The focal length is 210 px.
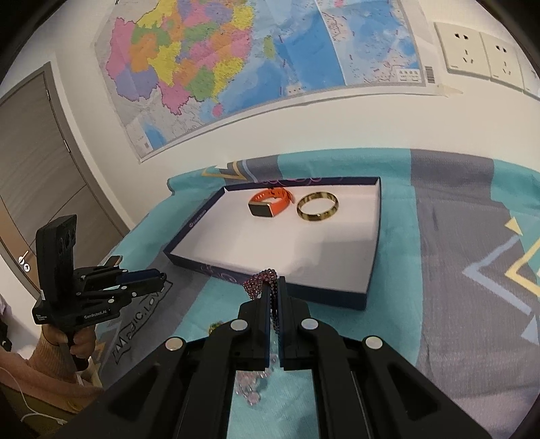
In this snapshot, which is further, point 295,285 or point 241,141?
point 241,141

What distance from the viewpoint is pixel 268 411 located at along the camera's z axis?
12.3cm

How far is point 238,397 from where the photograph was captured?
140mm

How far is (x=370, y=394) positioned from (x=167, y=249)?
0.332 m

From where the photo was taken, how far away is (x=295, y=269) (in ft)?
0.753

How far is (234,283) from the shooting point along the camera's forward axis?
247mm

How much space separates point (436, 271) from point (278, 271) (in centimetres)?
17.7

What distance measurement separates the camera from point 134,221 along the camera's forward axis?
4.163ft

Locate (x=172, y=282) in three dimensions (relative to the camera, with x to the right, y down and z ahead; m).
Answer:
(-0.152, 0.074, 0.288)

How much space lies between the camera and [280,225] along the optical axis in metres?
0.297

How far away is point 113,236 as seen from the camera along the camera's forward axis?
1.179 m

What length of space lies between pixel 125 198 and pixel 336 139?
50.28 inches

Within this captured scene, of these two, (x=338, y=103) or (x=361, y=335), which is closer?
(x=361, y=335)

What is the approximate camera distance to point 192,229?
0.349 metres

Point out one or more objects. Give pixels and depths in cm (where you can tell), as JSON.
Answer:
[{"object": "maroon beaded bracelet", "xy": [258, 282]}, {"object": "tray", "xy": [303, 259], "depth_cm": 23.7}]

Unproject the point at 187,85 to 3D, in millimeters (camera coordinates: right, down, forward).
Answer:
(-199, -352, 367)

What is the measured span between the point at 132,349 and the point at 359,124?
492mm

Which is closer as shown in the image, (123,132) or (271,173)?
(271,173)
